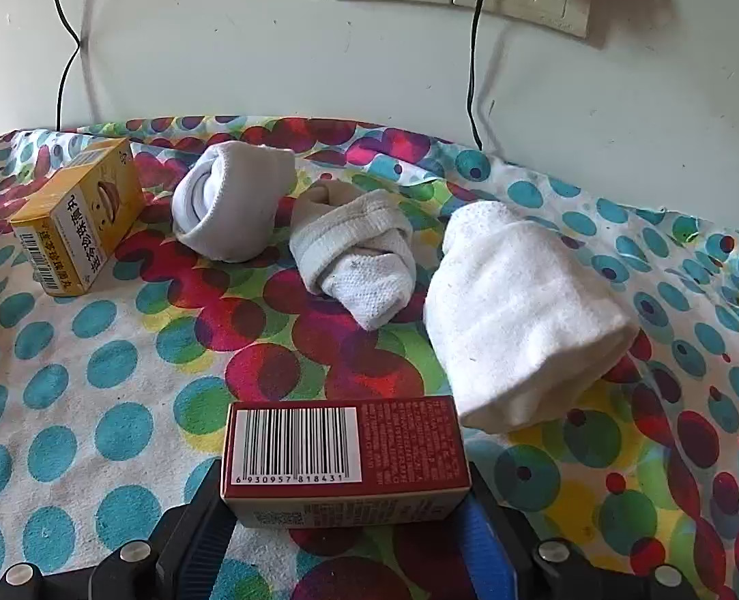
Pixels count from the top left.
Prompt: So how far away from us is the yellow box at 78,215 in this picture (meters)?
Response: 0.167 meters.

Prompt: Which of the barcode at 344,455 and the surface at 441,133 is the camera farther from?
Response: The surface at 441,133.

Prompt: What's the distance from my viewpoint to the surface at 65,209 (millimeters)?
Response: 157 millimeters.

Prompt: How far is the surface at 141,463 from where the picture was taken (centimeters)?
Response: 11.9 centimeters.

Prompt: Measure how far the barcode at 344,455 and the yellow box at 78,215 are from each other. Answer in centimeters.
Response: 17.4 centimeters.

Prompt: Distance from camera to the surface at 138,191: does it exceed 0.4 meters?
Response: No.

